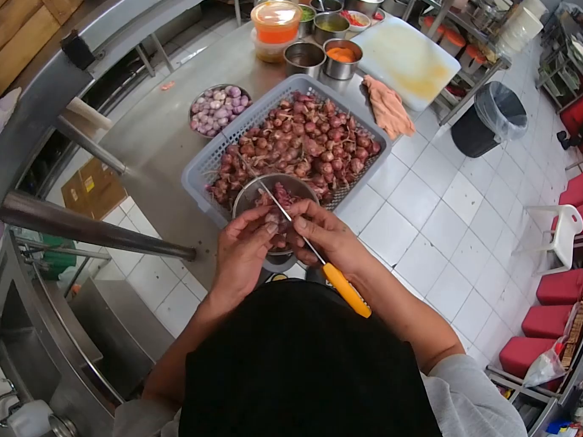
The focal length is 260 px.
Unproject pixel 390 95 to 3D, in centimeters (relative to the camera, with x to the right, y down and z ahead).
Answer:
(28.5, -35.9, 65.7)

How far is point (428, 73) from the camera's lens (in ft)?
2.294

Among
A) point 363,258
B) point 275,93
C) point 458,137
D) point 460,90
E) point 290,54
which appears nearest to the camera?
point 363,258

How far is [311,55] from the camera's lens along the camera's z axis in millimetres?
620

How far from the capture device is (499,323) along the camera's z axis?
1223mm

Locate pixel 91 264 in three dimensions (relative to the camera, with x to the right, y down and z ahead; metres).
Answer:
(-1.267, 0.288, 1.266)

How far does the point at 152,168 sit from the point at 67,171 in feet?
4.942

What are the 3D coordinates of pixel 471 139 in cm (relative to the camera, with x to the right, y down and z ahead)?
(127.4, -56.5, 145.9)

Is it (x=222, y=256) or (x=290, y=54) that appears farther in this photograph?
(x=290, y=54)

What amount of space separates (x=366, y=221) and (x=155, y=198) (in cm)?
116.6

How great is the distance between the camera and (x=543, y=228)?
4.401 ft

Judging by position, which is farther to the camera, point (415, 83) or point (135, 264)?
point (135, 264)

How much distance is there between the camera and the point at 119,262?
4.428ft

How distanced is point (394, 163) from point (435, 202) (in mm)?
372

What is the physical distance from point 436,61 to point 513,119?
3.408 feet

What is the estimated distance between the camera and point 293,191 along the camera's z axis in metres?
0.570

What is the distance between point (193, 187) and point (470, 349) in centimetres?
182.0

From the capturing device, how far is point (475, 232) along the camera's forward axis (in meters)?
1.416

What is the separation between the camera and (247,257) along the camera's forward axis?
35.8 centimetres

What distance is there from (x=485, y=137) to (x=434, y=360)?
5.670 feet

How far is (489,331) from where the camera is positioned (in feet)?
4.037

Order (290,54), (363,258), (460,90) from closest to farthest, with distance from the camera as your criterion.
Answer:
(363,258)
(290,54)
(460,90)
